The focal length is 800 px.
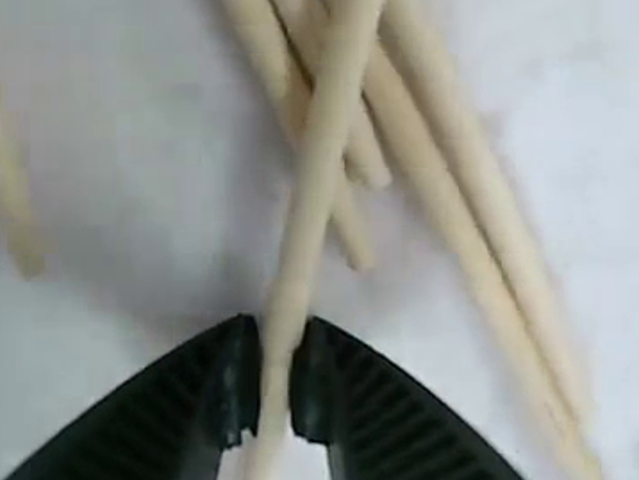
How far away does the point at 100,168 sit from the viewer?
5.10 inches

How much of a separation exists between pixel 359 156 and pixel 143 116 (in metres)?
0.035

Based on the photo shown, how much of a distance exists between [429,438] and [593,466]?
0.211ft

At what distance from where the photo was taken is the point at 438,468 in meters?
0.097

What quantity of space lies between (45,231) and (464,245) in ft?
0.228

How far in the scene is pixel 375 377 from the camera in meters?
0.114

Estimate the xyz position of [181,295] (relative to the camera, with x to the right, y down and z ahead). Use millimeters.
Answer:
(-24, 10, 138)

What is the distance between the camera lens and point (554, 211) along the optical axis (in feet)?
0.441

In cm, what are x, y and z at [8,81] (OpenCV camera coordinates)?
(-4.8, -2.5, 12.4)

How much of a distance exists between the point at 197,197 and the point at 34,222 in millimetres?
27

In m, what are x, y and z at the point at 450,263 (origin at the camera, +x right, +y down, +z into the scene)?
(0.023, 0.004, 0.139)

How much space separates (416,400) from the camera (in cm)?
10.9

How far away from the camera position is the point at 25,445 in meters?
0.146

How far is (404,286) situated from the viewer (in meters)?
0.140

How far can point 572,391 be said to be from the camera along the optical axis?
14.5 cm

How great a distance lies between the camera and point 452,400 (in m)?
0.149

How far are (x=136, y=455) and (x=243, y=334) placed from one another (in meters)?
0.030
